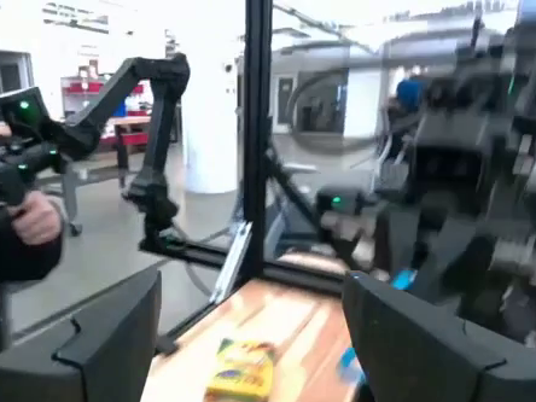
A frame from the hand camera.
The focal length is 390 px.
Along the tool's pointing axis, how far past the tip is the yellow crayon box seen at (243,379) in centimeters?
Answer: That'd be 26.2 cm.
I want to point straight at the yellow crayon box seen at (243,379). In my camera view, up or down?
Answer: Head down to aim at the yellow crayon box seen at (243,379).
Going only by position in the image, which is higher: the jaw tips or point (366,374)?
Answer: In the image, the jaw tips appear higher than point (366,374).
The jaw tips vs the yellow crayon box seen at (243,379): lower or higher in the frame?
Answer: The jaw tips are higher in the frame.
